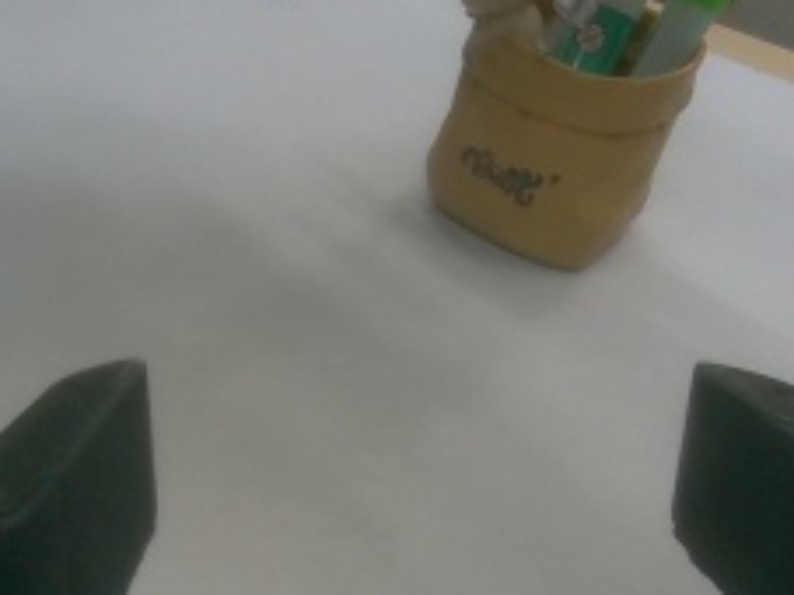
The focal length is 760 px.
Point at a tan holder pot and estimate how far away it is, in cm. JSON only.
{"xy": [543, 155], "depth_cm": 25.5}
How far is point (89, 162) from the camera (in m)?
0.320
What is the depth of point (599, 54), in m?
0.259
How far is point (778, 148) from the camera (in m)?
0.357
